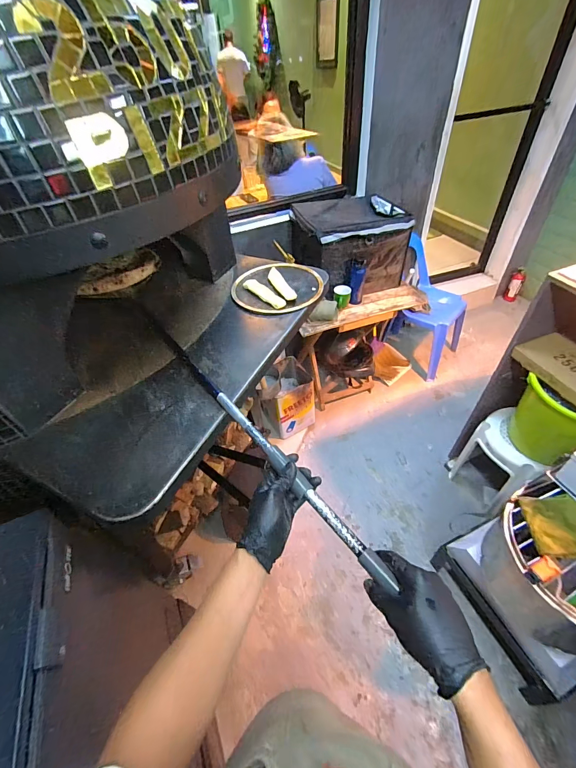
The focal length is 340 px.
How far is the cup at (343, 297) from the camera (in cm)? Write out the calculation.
Endpoints: (341, 284), (341, 309)
Actual span ≈ 11.9 cm
Span in the image = 309 - 284 = 25 px
Distance = focal length * actual span / span in the image = 340 * 11.9 / 25 = 161.8 cm
